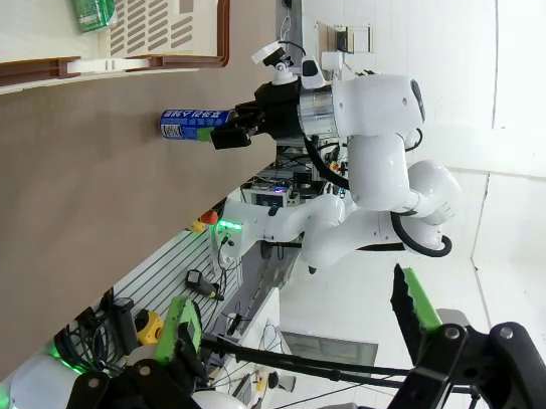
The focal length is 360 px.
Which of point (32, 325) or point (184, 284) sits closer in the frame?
point (32, 325)

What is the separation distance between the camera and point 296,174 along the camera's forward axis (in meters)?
2.837

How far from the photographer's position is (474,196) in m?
4.282

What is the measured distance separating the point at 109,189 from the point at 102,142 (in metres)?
0.074

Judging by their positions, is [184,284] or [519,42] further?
[519,42]

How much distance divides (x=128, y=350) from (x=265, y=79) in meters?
0.847

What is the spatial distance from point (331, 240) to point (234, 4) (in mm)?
685

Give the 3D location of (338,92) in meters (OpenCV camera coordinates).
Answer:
(0.093, -0.158, 0.498)

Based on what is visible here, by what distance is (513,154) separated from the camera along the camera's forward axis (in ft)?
12.789

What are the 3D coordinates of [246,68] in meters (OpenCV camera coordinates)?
(-0.071, -0.366, 0.938)

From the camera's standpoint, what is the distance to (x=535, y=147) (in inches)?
147.46

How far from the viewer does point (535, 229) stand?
4.113 meters

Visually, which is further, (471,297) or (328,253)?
(471,297)

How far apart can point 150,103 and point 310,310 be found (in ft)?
11.193

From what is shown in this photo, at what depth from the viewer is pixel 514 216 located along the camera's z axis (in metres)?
4.180

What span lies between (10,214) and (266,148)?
0.881 meters

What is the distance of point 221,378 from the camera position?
108.6 centimetres

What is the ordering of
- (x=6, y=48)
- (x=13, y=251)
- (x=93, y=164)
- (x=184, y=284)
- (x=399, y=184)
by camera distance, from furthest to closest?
(x=184, y=284) → (x=399, y=184) → (x=93, y=164) → (x=13, y=251) → (x=6, y=48)

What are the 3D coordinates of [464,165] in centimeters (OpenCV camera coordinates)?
(242.1, -49.1, 418.6)

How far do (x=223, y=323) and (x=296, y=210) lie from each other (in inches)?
20.18

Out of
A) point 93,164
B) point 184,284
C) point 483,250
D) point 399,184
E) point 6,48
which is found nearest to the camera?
point 6,48

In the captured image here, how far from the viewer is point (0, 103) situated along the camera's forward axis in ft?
1.028

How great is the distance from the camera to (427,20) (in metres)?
3.647
